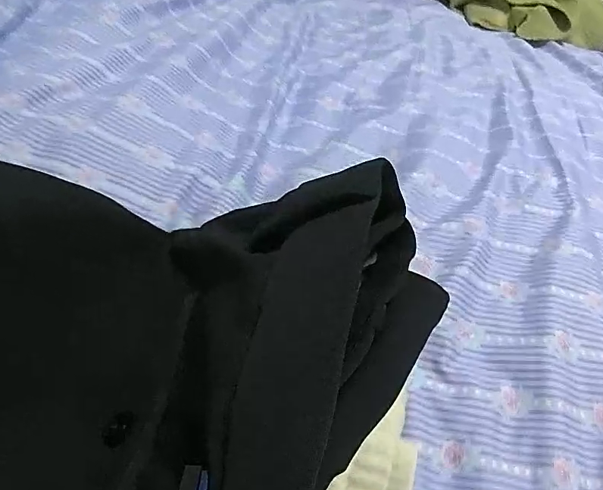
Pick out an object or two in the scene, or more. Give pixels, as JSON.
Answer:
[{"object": "cream folded cloth", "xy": [370, 476]}, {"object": "button", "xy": [117, 427]}]

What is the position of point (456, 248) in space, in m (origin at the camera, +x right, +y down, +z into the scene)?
(0.134, -0.002, 0.393)

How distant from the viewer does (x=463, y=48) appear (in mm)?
738

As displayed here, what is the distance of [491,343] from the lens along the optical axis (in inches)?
13.12

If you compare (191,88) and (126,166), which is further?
(191,88)

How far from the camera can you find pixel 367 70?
0.636 m

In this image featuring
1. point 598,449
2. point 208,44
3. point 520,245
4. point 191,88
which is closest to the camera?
point 598,449

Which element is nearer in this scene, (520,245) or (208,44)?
(520,245)

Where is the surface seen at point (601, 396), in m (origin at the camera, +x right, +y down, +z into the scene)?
(0.239, 0.101, 0.300)

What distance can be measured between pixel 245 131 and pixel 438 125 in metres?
0.222

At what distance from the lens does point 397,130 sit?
1.692ft

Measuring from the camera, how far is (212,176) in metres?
0.453

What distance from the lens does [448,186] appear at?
0.446m

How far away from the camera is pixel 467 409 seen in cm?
30.1

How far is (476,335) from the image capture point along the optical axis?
338mm

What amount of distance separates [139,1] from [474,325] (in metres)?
0.633

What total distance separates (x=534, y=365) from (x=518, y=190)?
0.197 metres

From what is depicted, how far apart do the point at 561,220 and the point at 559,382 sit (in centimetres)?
17.9
